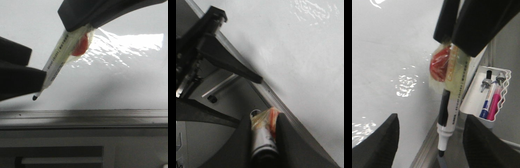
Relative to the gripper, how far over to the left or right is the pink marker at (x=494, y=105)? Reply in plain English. Taken left-right from the claw, the pink marker at (x=494, y=105) is located 161 millimetres right.
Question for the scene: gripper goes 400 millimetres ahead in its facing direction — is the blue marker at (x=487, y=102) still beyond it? Nope
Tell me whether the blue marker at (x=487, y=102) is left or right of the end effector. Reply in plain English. To line up with the blue marker at (x=487, y=102), the gripper must shift right.
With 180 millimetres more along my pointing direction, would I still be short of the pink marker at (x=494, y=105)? Yep
